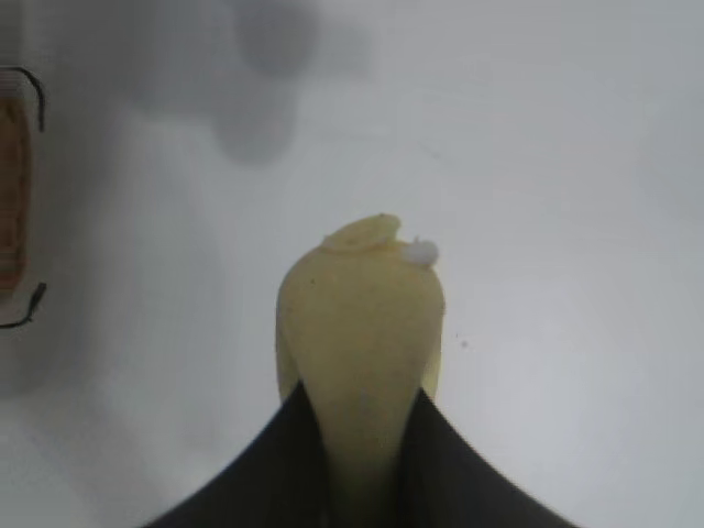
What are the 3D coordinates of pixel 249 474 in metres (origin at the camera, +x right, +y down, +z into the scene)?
(-0.014, 0.029, 0.075)

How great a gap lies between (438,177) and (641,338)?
0.14m

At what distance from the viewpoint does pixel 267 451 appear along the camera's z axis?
8.1cm

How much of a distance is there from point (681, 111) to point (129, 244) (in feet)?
0.97

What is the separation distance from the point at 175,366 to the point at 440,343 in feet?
0.48

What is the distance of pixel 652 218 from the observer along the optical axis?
11.73 inches

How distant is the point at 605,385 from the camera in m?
0.31

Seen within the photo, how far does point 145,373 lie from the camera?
31.4cm

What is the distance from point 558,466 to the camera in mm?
312

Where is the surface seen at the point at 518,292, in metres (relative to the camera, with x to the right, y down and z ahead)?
(0.087, 0.022, 0.302)

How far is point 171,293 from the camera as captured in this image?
12.15 inches

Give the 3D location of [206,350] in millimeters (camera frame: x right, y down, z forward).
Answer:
(-82, 54, 312)

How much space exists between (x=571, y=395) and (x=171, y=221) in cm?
23.6

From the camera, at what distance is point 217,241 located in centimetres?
30.4

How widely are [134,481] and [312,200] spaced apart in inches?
7.39

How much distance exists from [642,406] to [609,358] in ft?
0.11

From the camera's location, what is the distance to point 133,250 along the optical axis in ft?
1.00

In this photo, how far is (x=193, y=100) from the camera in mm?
296
